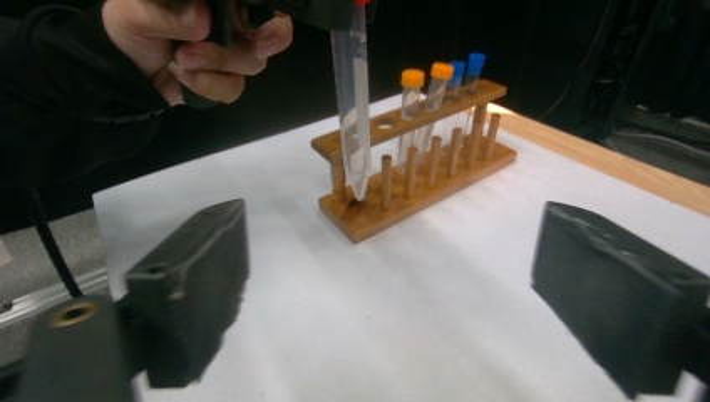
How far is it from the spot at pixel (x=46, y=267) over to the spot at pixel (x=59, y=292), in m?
~0.164 m
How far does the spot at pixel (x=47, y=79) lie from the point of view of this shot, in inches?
~8.8 in
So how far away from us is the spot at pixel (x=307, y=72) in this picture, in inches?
~50.7 in
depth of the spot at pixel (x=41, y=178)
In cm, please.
~26.9 cm
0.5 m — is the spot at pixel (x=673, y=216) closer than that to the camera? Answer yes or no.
yes
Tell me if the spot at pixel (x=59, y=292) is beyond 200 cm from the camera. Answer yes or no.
no
